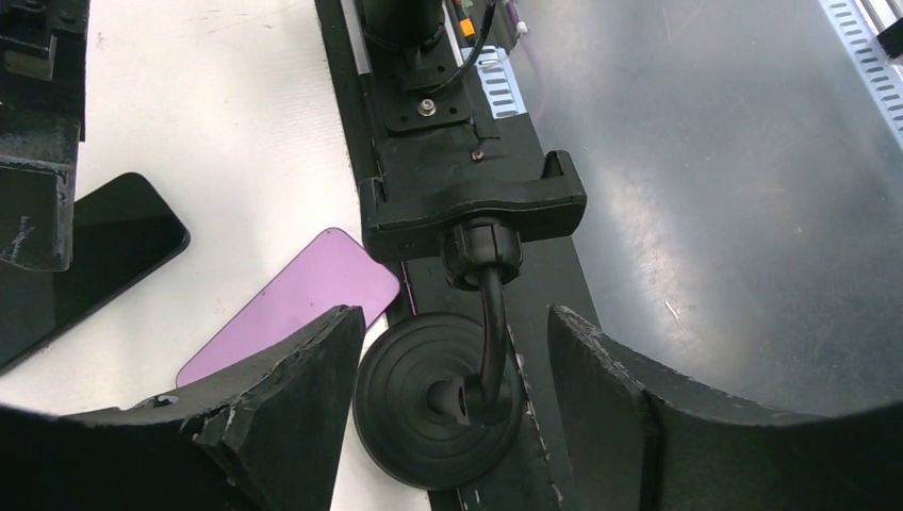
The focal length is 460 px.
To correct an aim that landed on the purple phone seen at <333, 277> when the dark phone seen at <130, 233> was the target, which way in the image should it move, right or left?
Left.
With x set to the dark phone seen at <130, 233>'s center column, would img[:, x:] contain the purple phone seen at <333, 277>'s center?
Yes.
